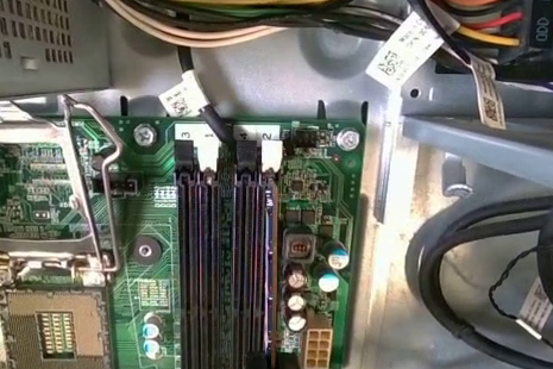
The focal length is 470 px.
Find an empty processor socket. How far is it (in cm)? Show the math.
Position in the image: (54, 331)
Edge pixels: (7, 335), (107, 335)
Size in the image = 107 - 7 = 100 px
Physical size ≈ 4.0 cm
Distance from the camera = focal length · physical size / size in the image = 470 · 4.0 / 100 = 18.8 cm
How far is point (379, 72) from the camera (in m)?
0.14
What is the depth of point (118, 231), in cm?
17.7
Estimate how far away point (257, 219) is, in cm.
16.9
